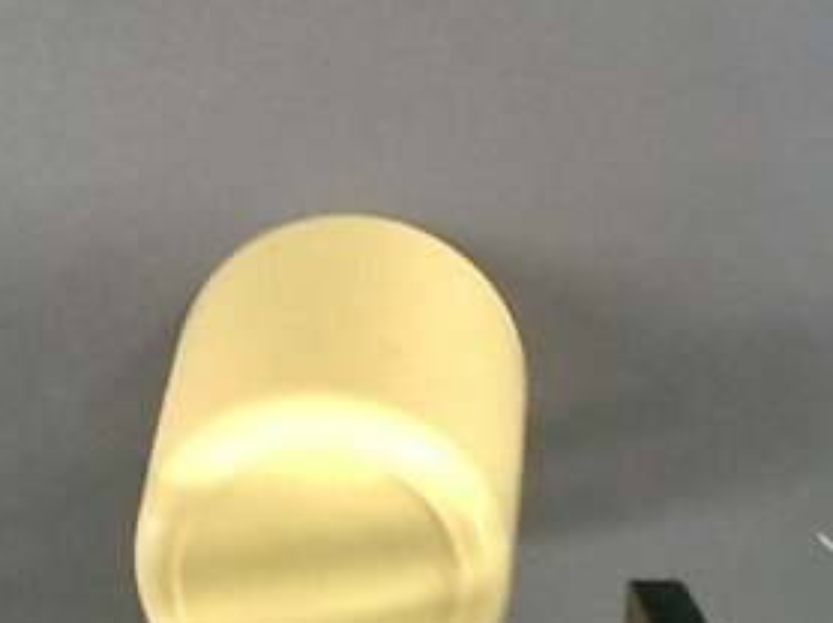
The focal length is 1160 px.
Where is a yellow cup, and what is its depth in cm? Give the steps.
Location: (325, 525)
Endpoints: (158, 441), (516, 513)
Apparent span = √((516 - 158)² + (513 - 441)²) = 365 px
Real span ≈ 5.7 cm
Distance from the camera = focal length × real span / apparent span = 1160 × 5.7 / 365 = 18.1 cm
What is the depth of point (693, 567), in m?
0.258
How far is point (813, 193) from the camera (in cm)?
24.0
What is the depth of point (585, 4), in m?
0.234
